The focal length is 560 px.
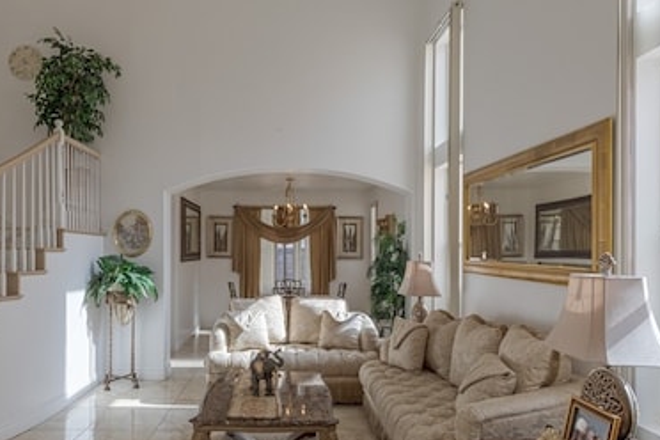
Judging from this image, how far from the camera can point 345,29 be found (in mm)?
6819

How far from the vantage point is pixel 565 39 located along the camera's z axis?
356 centimetres

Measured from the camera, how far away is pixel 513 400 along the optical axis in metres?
2.92

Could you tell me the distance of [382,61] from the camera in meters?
6.86

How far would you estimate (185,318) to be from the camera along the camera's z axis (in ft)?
30.7

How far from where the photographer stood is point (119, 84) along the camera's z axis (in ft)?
21.5

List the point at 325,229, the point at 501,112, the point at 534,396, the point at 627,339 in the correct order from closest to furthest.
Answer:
the point at 627,339 < the point at 534,396 < the point at 501,112 < the point at 325,229

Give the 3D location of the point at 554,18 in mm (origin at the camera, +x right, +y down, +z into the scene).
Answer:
(1361, -1236, 3684)

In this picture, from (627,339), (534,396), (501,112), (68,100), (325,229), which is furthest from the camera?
(325,229)

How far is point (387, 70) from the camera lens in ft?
22.5

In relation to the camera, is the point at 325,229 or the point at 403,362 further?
the point at 325,229

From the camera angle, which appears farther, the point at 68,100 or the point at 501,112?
the point at 68,100

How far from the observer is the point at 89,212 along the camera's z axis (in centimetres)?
619

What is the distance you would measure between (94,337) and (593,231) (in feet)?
16.7

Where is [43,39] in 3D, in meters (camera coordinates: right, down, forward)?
(-3.35, -2.10, 6.32)

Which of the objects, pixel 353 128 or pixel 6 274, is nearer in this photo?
pixel 6 274

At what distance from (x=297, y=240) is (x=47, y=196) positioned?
6.53 m

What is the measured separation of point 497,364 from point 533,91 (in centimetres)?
186

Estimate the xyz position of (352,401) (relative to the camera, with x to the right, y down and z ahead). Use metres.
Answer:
(0.20, 1.79, 5.56)

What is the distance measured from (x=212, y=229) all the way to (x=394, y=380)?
23.7 feet

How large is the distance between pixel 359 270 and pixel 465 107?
21.2 ft

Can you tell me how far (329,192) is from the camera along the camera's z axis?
11390 mm

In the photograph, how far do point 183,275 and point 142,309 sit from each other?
8.62 ft
